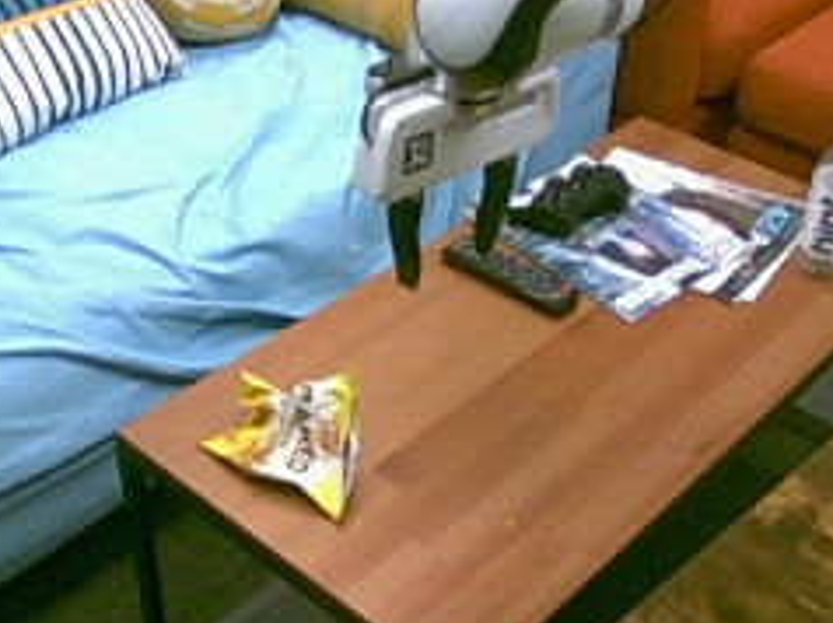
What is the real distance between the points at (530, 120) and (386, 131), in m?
0.162
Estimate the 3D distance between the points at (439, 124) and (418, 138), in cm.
2.3
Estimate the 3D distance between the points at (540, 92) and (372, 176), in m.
0.176
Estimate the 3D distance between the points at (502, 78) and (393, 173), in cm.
16.2
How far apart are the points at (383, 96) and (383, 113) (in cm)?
1.3
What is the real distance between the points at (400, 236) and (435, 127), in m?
0.103
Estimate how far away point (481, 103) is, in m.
1.064
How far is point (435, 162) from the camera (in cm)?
107.3
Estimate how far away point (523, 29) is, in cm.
87.7
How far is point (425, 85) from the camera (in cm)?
105.0
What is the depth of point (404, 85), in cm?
103.2
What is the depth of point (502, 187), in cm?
115.9
